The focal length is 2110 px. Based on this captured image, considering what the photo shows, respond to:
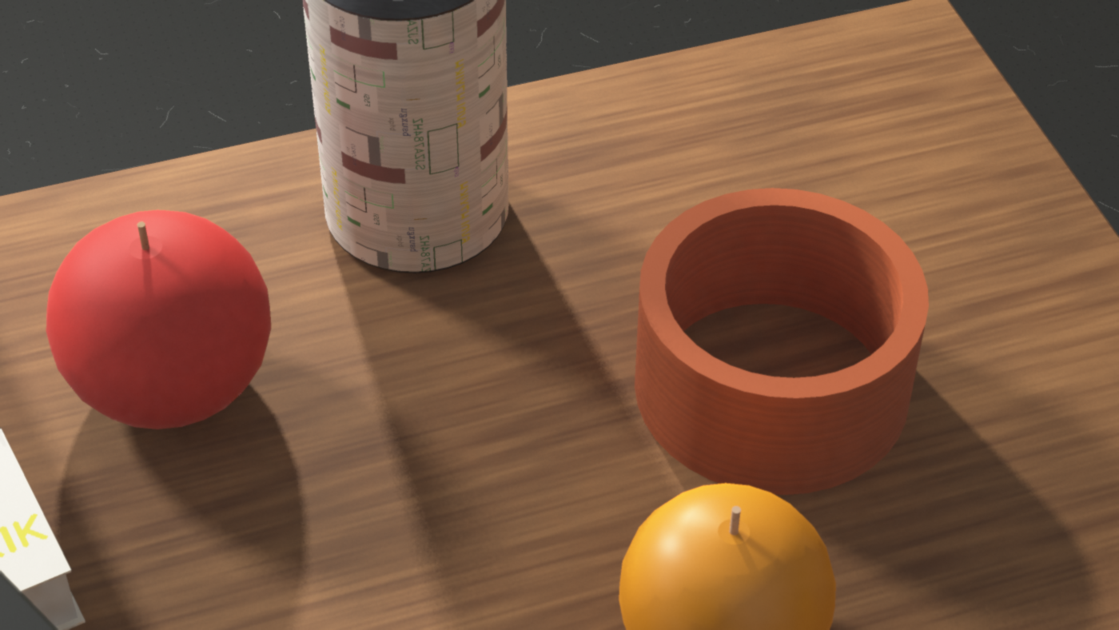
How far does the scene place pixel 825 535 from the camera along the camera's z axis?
0.667 metres

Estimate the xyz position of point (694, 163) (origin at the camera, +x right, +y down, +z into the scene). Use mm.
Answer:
(50, -56, 783)

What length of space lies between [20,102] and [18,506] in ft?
4.123

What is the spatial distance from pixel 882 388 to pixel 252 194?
0.251 metres

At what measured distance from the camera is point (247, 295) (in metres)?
0.667

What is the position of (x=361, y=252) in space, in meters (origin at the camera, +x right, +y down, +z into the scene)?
(-0.069, -0.022, 0.738)

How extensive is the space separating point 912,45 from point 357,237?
243mm

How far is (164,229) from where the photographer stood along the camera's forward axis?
0.666 m

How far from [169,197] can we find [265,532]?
0.523ft

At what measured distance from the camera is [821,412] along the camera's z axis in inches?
25.54

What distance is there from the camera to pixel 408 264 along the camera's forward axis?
0.735 metres

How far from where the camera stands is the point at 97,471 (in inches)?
26.87

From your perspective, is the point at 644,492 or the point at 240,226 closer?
the point at 644,492

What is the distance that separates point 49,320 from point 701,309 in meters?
0.218

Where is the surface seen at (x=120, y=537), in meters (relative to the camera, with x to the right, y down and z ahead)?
(-0.138, 0.070, 0.665)

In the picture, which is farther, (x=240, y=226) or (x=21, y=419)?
(x=240, y=226)

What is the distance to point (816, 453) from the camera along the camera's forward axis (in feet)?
2.178

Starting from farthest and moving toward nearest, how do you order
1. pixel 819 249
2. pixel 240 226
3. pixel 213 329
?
pixel 240 226
pixel 819 249
pixel 213 329

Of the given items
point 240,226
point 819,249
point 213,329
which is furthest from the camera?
point 240,226

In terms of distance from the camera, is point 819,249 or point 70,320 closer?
point 70,320

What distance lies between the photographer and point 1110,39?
190.1 cm

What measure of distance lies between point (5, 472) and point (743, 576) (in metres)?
0.231

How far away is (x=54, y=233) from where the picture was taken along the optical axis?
756 millimetres
